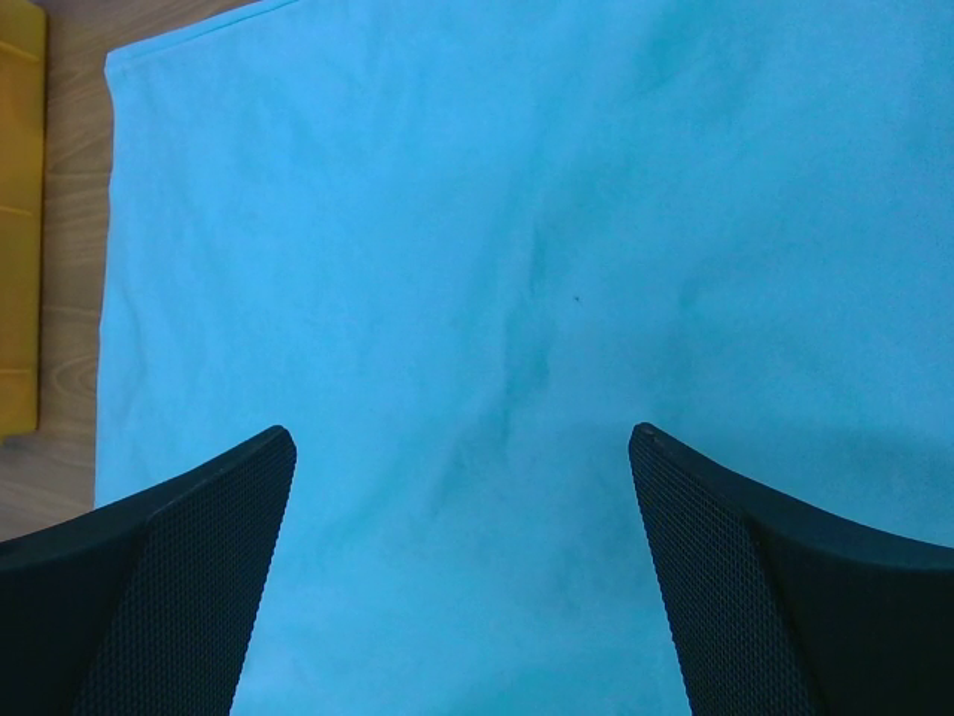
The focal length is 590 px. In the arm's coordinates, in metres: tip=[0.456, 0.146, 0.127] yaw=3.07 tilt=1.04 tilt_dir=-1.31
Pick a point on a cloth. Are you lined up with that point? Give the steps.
Cloth: pixel (462, 239)
Going straight down, the gripper lands at: (595, 425)
Error right in the picture ≈ -0.061 m
Error up in the picture ≈ 0.087 m
Picture right, in the arm's axes = (cos(yaw), sin(yaw)) = (cos(3.07), sin(3.07)) = (-0.997, 0.072)
Picture up, in the arm's axes = (-sin(yaw), cos(yaw)) = (-0.072, -0.997)
Move = error right × picture right + error up × picture up = -0.061 × (-0.997, 0.072) + 0.087 × (-0.072, -0.997) = (0.055, -0.091) m
New position = tip + move = (0.456, 0.146) + (0.055, -0.091) = (0.511, 0.055) m
Length of the move = √(0.055² + (-0.091)²) = 0.106 m
Lined up (within 0.02 m)? 0.106 ≥ 0.02, so no
